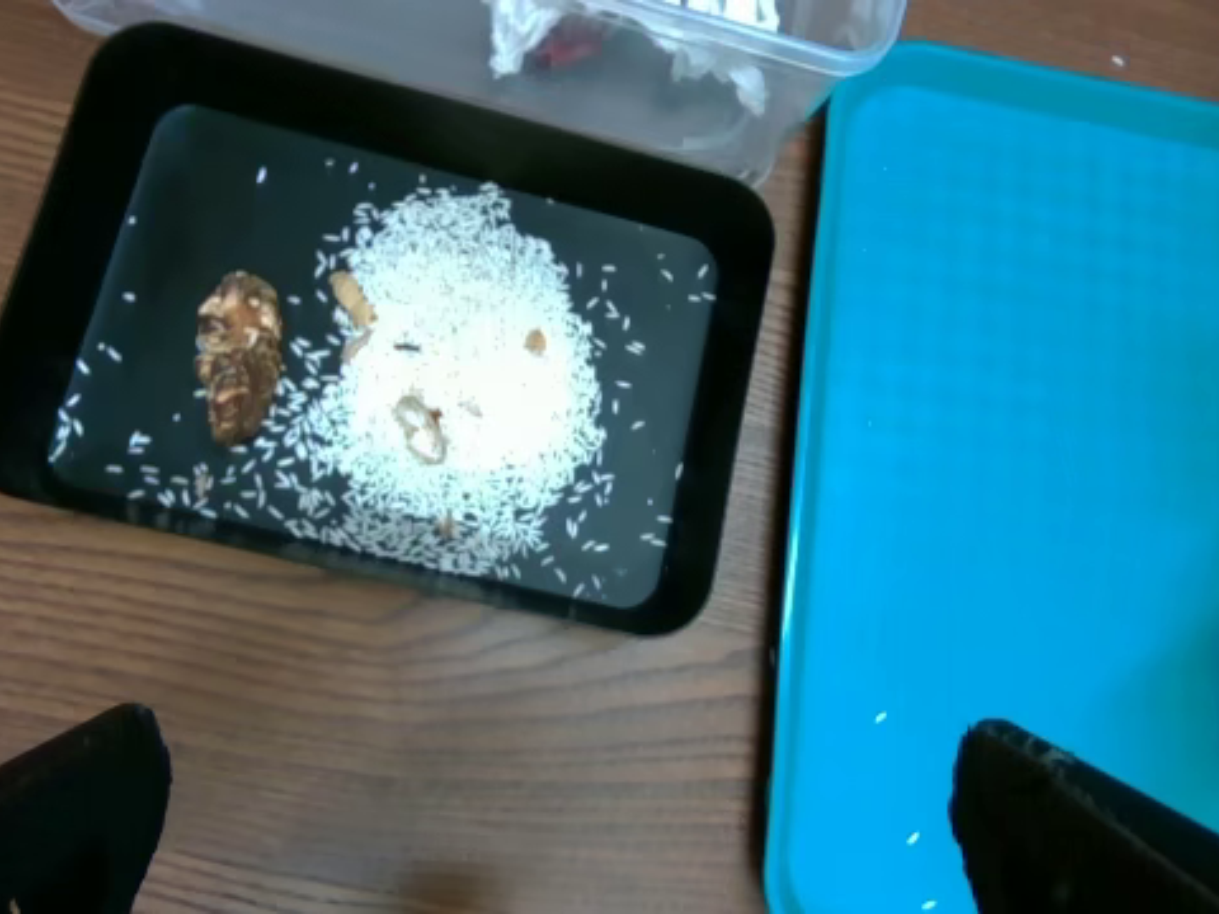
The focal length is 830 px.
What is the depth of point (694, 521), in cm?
33.3
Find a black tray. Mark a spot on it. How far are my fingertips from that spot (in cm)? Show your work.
Where the fingertips would meet: at (556, 751), depth: about 9.5 cm
Black tray: at (201, 110), depth: about 34.3 cm
Ahead = object depth - fingertip depth = 34.3 - 9.5 = 24.8 cm
Right of the fingertips: about -15.1 cm
Down from the fingertips: about -18.0 cm
Straight-line distance = sqrt(ahead^2 + right^2 + down^2) = sqrt(24.8^2 + (-15.1)^2 + (-18.0)^2) = 34.2 cm
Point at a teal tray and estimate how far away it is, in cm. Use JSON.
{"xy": [1095, 239], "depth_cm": 39.6}
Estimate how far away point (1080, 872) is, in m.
0.074
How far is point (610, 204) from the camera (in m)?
0.357
